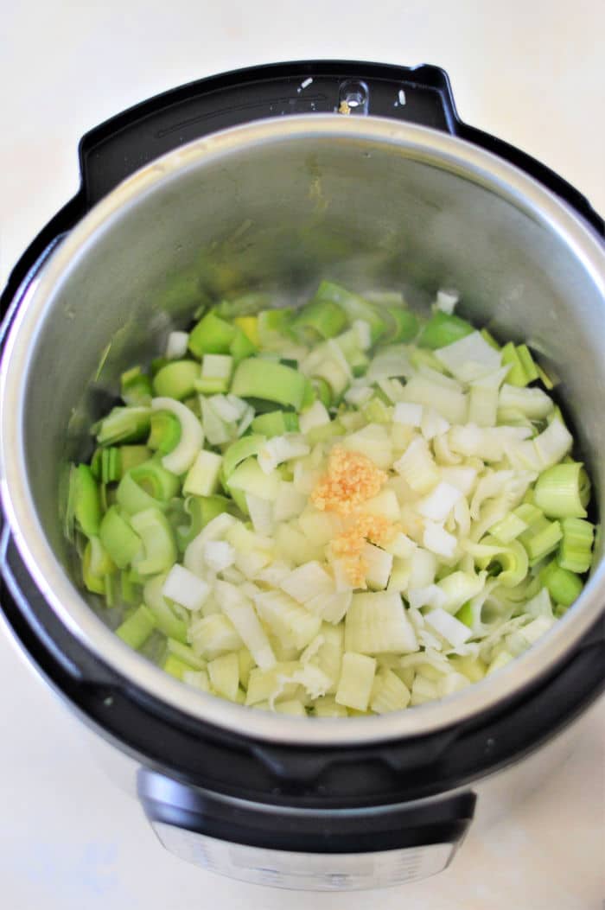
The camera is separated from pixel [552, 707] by 35cm.
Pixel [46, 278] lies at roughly 40cm from the camera.
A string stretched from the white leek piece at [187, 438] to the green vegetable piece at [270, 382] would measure 4cm.
